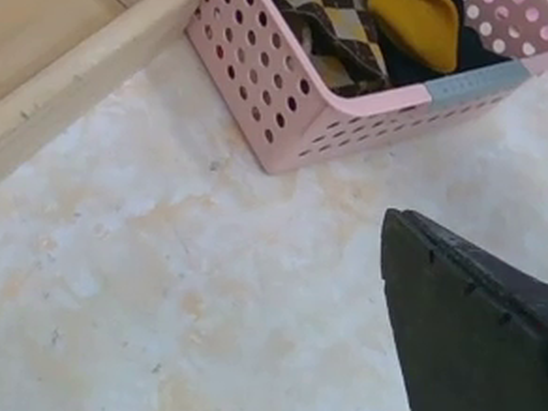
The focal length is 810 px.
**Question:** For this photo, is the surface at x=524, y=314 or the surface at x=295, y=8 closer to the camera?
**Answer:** The surface at x=524, y=314.

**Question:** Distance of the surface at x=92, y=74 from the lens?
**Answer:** Approx. 0.392 m.

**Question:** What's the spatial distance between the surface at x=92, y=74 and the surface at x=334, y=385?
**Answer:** Approx. 0.196 m.

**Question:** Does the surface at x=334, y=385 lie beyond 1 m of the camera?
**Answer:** No.

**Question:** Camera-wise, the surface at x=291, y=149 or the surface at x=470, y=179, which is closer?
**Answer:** The surface at x=291, y=149.

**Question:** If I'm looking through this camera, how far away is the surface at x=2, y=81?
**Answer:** Approx. 0.411 m.

